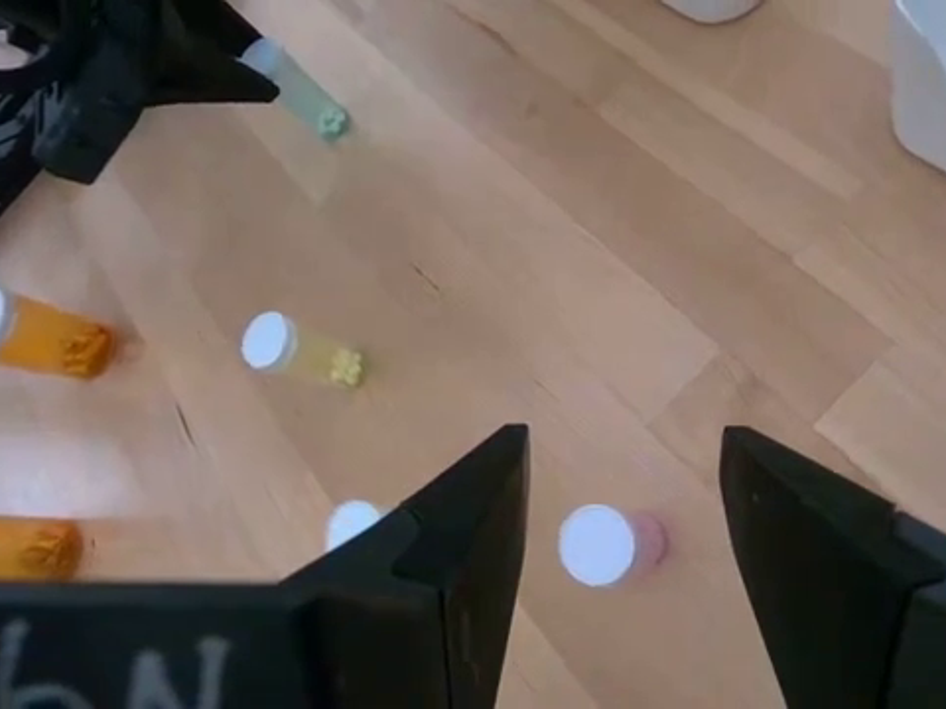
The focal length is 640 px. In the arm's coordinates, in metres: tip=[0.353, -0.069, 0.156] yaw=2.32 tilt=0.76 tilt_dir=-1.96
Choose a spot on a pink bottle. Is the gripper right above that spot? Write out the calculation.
Pink bottle: pixel (608, 546)
Spot straight below the gripper: (737, 516)
Error right in the image ≈ -0.035 m
Error up in the image ≈ -0.013 m
Image right, in the arm's axes = (cos(yaw), sin(yaw)) = (cos(2.32), sin(2.32)) = (-0.681, 0.732)
Image up, in the arm's axes = (-sin(yaw), cos(yaw)) = (-0.732, -0.681)
Move = error right × image right + error up × image up = -0.035 × (-0.681, 0.732) + (-0.013) × (-0.732, -0.681) = (0.033, -0.017) m
Target = tip + move = (0.353, -0.069) + (0.033, -0.017) = (0.386, -0.086) m
Length of the move = √(0.033² + (-0.017)²) = 0.037 m
Lined up (within 0.02 m)? 0.037 ≥ 0.02, so no
